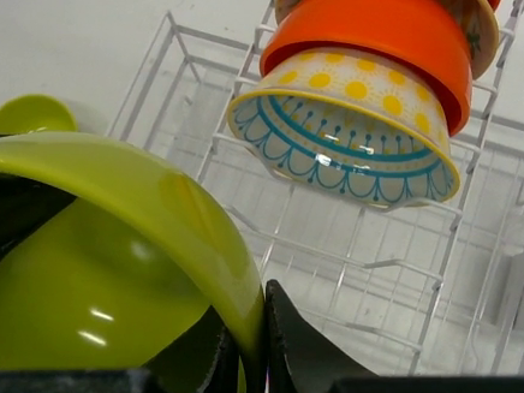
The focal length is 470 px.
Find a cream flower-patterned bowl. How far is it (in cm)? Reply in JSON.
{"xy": [343, 120], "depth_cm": 28.2}
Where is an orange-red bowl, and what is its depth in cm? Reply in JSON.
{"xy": [405, 27], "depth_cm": 19.8}
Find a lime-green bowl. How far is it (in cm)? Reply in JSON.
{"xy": [30, 113], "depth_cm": 52.5}
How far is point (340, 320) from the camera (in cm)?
49.7
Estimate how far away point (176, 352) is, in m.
0.089
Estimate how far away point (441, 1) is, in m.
0.211
